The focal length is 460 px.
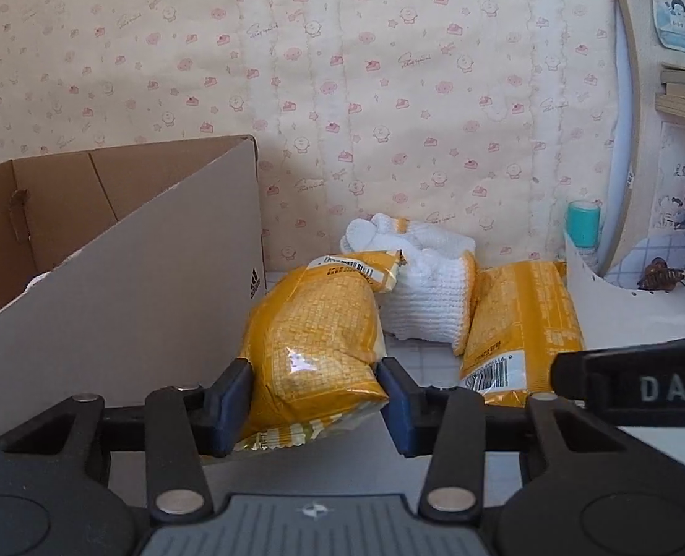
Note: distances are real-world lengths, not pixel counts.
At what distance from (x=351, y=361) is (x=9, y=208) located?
31.6 centimetres

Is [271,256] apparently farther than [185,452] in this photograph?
Yes

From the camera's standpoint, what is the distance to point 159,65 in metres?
0.30

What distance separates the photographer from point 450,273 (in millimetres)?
245

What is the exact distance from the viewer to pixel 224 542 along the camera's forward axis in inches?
2.06

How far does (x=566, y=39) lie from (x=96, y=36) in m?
0.35

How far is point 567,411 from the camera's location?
0.09m

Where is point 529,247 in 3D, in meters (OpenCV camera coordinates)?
(0.150, -0.023, 0.347)

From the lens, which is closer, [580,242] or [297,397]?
[297,397]

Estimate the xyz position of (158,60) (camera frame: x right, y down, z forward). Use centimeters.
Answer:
(-13.5, -16.1, 29.5)

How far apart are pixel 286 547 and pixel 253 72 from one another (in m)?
0.31

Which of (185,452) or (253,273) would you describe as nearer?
(185,452)

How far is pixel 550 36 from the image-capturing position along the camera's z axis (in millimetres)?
267

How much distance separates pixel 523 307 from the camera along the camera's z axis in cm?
21.9

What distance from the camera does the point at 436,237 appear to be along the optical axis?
1.009ft

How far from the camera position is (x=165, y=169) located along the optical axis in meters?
0.29

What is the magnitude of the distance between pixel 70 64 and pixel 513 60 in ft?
1.12

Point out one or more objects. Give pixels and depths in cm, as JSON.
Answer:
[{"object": "cardboard box", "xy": [104, 270], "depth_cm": 12.1}, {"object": "yellow snack packet", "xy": [315, 326], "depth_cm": 15.6}]
